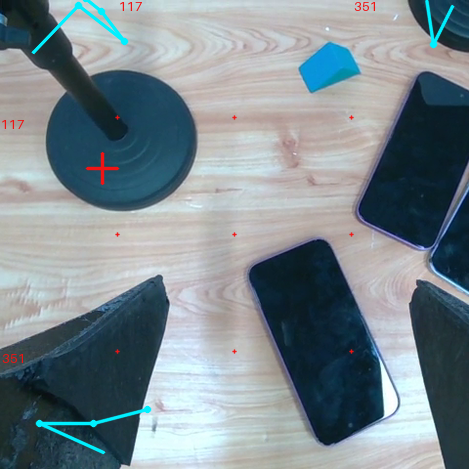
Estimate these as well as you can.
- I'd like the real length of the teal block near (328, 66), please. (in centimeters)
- Roughly 4.7 cm.
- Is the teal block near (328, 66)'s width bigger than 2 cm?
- yes
